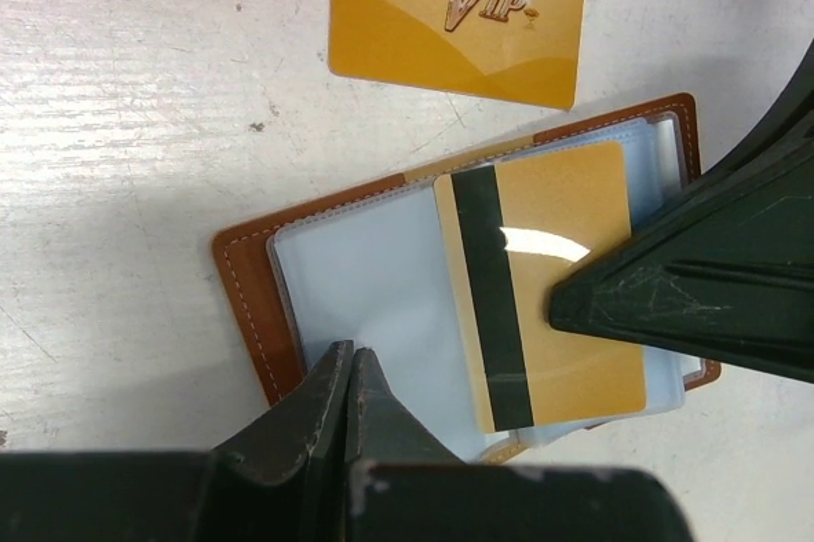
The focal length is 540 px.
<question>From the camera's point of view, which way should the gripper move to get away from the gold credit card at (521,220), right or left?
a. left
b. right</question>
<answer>a.</answer>
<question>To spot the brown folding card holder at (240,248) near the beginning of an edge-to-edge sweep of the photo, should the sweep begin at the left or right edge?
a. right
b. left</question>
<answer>b.</answer>
